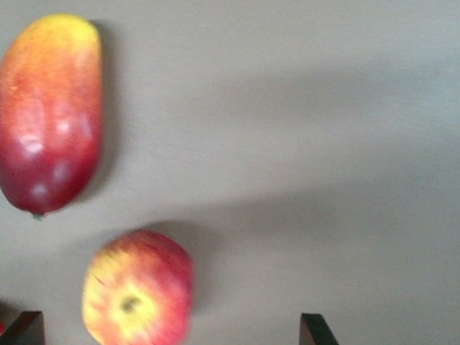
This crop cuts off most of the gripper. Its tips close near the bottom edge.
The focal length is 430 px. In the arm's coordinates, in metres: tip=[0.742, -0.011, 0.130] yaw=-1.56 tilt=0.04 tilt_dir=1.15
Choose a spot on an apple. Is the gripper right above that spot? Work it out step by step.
Apple: pixel (137, 293)
Spot straight below the gripper: (186, 270)
Error right in the picture ≈ -0.027 m
Error up in the picture ≈ -0.010 m
Picture right, in the arm's axes = (cos(yaw), sin(yaw)) = (cos(-1.56), sin(-1.56)) = (0.011, -1.000)
Picture up, in the arm's axes = (-sin(yaw), cos(yaw)) = (1.000, 0.011)
Move = error right * picture right + error up * picture up = -0.027 * (0.011, -1.000) + (-0.010) * (1.000, 0.011) = (-0.010, 0.027) m
Target = tip + move = (0.742, -0.011) + (-0.010, 0.027) = (0.732, 0.016) m
Distance to move = sqrt((-0.010)^2 + 0.027^2) = 0.029 m
Lined up (within 0.02 m)? 0.029 >= 0.02, so no
